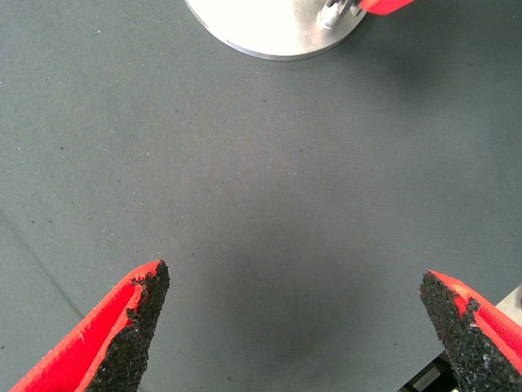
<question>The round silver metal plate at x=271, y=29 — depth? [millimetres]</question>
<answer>194 mm</answer>
